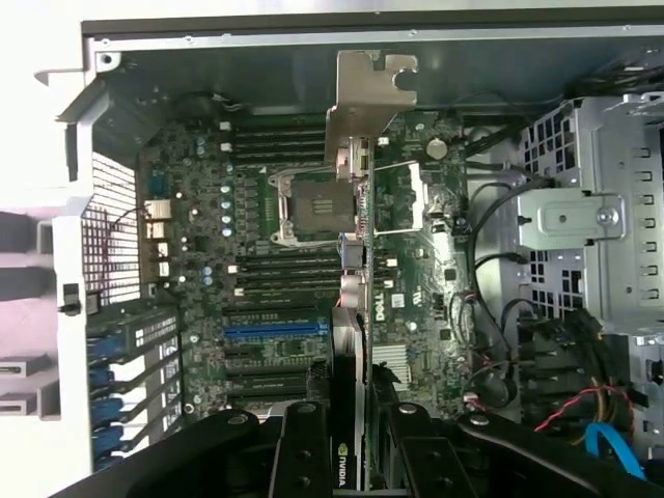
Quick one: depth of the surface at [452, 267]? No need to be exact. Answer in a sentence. The distance between the lens and the surface at [452, 267] is 40 cm.
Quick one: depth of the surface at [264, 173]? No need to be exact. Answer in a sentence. The distance between the lens and the surface at [264, 173] is 40 cm.
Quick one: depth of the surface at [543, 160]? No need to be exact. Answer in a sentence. The distance between the lens and the surface at [543, 160] is 38 cm.
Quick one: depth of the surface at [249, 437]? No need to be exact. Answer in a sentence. The distance between the lens and the surface at [249, 437] is 9 cm.
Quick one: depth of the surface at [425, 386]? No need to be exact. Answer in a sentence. The distance between the lens and the surface at [425, 386] is 40 cm.
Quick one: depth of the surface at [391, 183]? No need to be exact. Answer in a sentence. The distance between the lens and the surface at [391, 183] is 40 cm.
